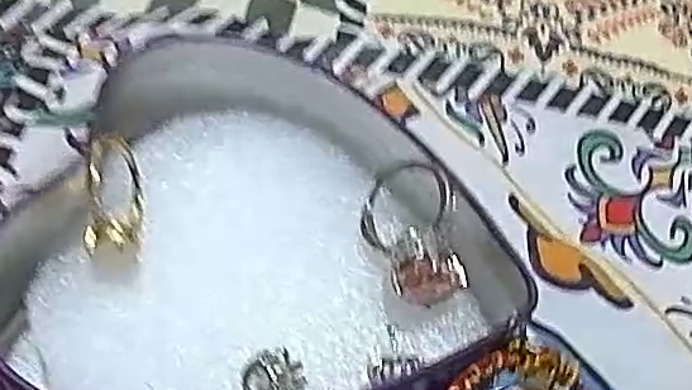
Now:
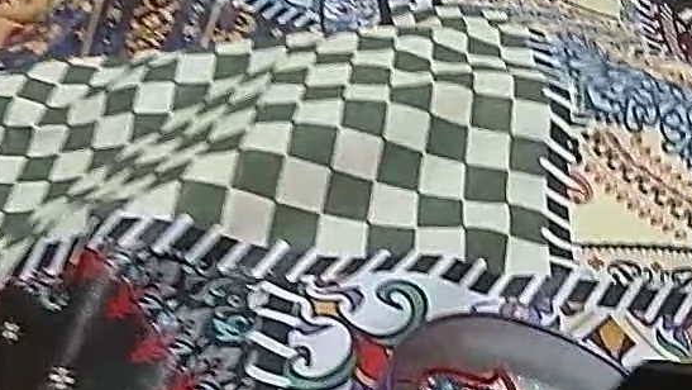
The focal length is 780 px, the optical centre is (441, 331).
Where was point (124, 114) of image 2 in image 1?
out of view
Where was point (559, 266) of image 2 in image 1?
[346, 32]
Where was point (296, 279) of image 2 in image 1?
[71, 31]
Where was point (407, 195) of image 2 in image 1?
out of view
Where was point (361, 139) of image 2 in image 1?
out of view
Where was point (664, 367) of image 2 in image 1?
moved
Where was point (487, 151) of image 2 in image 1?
out of view
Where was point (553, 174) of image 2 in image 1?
out of view
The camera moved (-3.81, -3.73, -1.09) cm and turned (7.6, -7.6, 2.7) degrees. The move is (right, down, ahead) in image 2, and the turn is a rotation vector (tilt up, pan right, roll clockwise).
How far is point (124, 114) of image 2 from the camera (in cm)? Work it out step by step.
In image 1: out of view, so can't triangulate
Depth by eye ≈ 27.4 cm
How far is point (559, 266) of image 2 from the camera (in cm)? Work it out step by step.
In image 1: (346, 32)
Lens distortion: too large to triangulate
Depth by eye ≈ 23.7 cm
